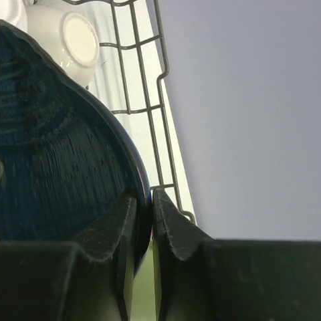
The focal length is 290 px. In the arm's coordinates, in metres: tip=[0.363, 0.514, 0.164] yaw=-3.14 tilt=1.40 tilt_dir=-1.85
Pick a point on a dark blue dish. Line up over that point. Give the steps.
Dark blue dish: at (56, 160)
Going straight down, the gripper lands at: (65, 206)
Offset right in the picture ≈ -0.009 m
Offset up in the picture ≈ 0.027 m
Picture right, in the arm's axes = (cos(yaw), sin(yaw)) = (cos(-3.14), sin(-3.14)) = (-1.000, -0.002)
Picture up, in the arm's axes = (-sin(yaw), cos(yaw)) = (0.002, -1.000)
Move = offset right * picture right + offset up * picture up = -0.009 * (-1.000, -0.002) + 0.027 * (0.002, -1.000) = (0.009, -0.027) m
Goal = tip + move = (0.363, 0.514) + (0.009, -0.027) = (0.372, 0.487) m
Distance to move = sqrt(0.009^2 + (-0.027)^2) = 0.028 m
Already lined up (within 0.02 m)? 0.028 >= 0.02, so no
